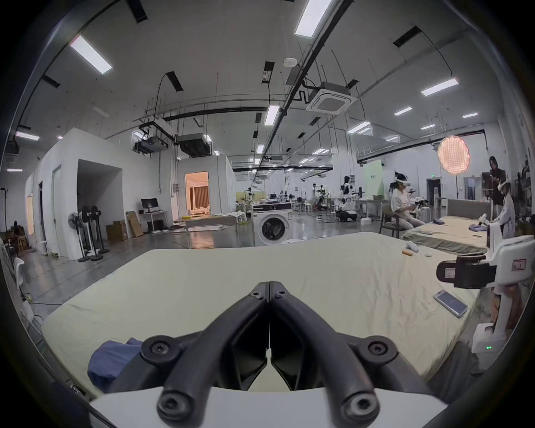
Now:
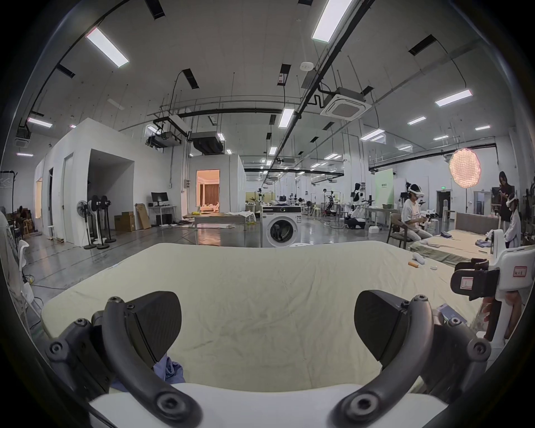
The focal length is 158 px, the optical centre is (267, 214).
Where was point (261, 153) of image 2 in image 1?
[249, 152]
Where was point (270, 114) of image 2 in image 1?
[255, 113]
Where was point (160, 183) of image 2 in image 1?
[149, 189]
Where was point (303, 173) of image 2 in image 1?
[291, 169]
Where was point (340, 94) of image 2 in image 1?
[325, 89]
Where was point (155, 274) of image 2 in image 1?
[149, 282]
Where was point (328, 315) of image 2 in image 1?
[325, 311]
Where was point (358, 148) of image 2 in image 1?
[345, 142]
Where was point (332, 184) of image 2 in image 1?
[322, 179]
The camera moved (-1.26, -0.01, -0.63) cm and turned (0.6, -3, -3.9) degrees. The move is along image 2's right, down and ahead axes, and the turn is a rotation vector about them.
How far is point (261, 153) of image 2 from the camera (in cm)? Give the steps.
Match in image 1: (249, 152)
Lens distortion: small
Without the rotation = (249, 152) rotated by (-0.6, 3, 3.9) degrees = (262, 153)
Shift in x = 262 − 261 = 1 px, too small to triangulate
Depth ≈ 916.6 cm
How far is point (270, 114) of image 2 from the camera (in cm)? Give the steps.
Match in image 1: (255, 113)
Lens distortion: too large to triangulate
Depth ≈ 696.2 cm
